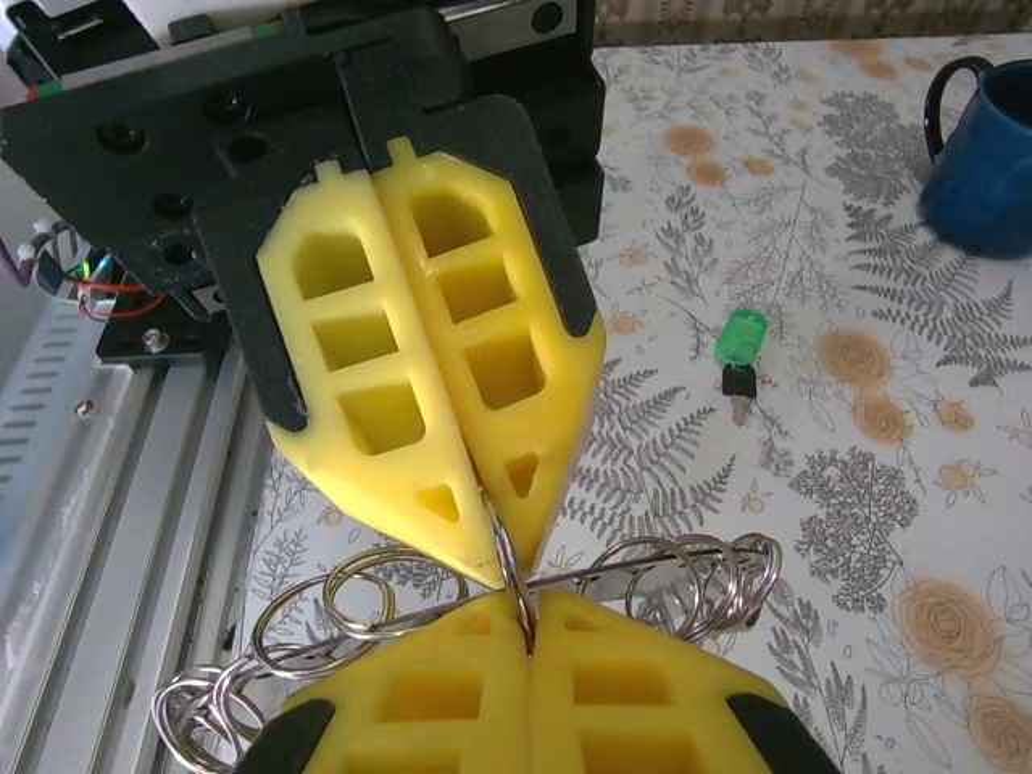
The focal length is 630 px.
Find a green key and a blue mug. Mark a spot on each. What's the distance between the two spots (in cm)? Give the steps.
Green key: pixel (744, 331), depth ≈ 35.8 cm
Blue mug: pixel (976, 197), depth ≈ 37.5 cm
Difference in the image plane ≈ 16.9 cm
Depth difference = 37.5 − 35.8 = 1.7 cm
Straight-line distance = √(difference in the image plane² + depth difference²) = √(16.9² + 1.7²) = 17.0 cm
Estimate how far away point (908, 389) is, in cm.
34.1
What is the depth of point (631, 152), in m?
0.47
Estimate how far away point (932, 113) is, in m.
0.42
